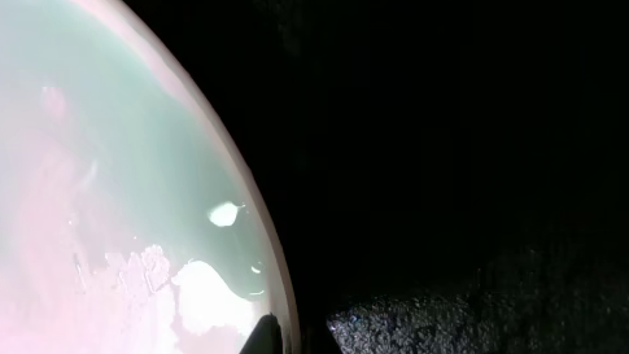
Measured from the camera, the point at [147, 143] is 9 centimeters away.
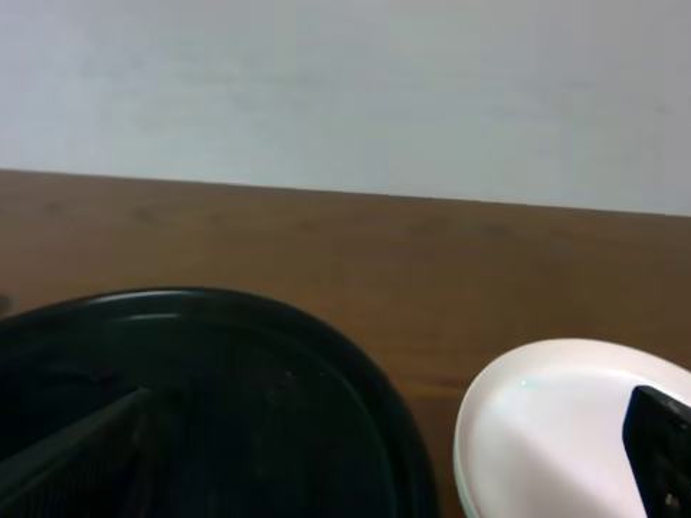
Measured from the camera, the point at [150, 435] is 10 centimeters away.
